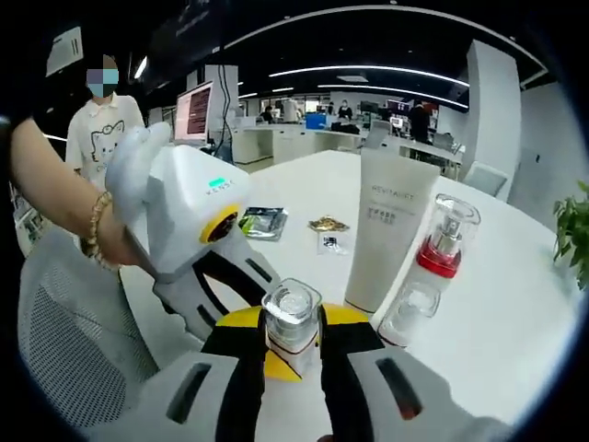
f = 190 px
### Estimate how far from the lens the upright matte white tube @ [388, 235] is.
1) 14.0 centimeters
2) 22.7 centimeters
1) 14.0 centimeters

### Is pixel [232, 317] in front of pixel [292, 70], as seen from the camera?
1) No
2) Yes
2) Yes

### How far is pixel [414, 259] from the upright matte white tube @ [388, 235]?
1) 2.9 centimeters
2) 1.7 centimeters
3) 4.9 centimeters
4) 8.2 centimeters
1) 2.9 centimeters

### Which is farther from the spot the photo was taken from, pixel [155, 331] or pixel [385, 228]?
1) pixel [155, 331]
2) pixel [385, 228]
1) pixel [155, 331]

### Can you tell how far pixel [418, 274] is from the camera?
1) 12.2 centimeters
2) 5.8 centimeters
1) 12.2 centimeters

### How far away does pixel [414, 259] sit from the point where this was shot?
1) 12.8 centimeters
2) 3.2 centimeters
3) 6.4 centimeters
1) 12.8 centimeters

